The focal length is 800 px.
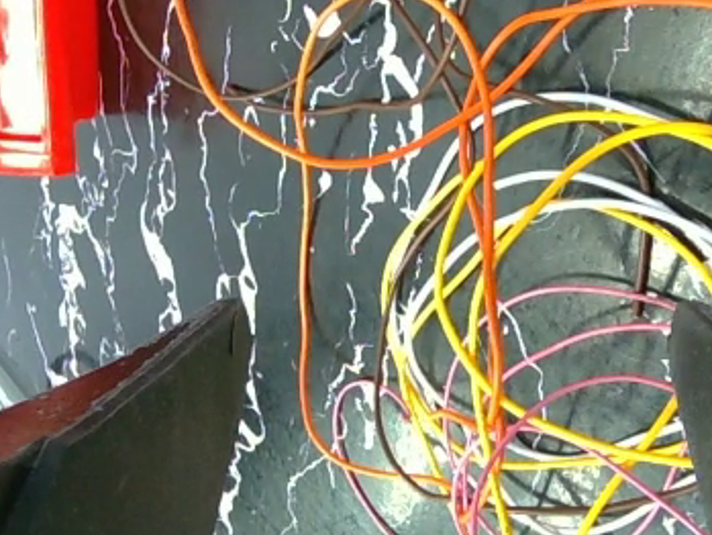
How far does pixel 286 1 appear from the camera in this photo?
23.6cm

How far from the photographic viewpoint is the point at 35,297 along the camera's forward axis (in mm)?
468

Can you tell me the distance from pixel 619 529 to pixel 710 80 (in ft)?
0.383

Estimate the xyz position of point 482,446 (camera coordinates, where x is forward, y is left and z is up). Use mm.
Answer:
(218, -35, -48)

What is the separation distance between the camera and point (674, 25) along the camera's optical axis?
0.150m

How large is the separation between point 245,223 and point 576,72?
148 millimetres

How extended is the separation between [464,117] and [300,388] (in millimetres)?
133

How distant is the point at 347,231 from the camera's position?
24.6 cm

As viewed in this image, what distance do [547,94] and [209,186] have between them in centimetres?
15.7

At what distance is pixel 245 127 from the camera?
25.8cm

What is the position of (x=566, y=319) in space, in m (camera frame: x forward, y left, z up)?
(0.194, -0.052, -0.013)

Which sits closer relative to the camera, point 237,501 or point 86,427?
point 86,427

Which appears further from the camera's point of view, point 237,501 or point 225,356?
point 237,501

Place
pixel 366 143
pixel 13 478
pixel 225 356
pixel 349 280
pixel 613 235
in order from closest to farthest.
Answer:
pixel 13 478 < pixel 225 356 < pixel 613 235 < pixel 366 143 < pixel 349 280

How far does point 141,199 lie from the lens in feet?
1.116

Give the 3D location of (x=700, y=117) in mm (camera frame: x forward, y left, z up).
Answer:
(152, -69, 30)

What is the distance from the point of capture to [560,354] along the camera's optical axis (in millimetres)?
199

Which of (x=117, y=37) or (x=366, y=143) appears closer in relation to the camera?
(x=366, y=143)

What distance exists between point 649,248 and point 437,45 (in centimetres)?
7.4

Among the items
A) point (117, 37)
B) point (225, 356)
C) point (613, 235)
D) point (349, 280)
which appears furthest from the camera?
point (117, 37)

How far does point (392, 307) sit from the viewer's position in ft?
0.791

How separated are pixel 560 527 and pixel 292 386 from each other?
0.379ft

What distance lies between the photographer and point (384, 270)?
238 mm
